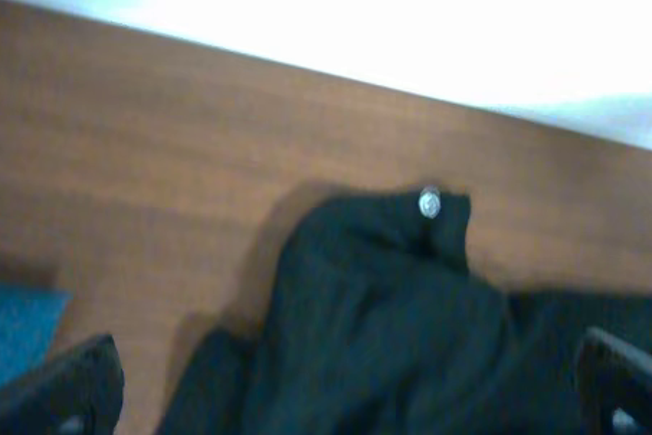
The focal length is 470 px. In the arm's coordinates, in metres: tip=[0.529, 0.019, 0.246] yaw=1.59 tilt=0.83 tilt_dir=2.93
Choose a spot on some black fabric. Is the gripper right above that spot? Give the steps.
Black fabric: pixel (402, 357)
Where the gripper would land: (260, 359)
Error right in the picture: about 0.103 m
Error up in the picture: about 0.003 m
Picture right, in the arm's axes = (cos(yaw), sin(yaw)) = (cos(1.59), sin(1.59)) = (-0.019, 1.000)
Picture up, in the arm's axes = (-sin(yaw), cos(yaw)) = (-1.000, -0.019)
Move = error right * picture right + error up * picture up = 0.103 * (-0.019, 1.000) + 0.003 * (-1.000, -0.019) = (-0.005, 0.103) m
Target = tip + move = (0.529, 0.019) + (-0.005, 0.103) = (0.524, 0.122) m
Length of the move = sqrt((-0.005)^2 + 0.103^2) = 0.103 m
Lined up (within 0.02 m)? 0.103 >= 0.02, so no
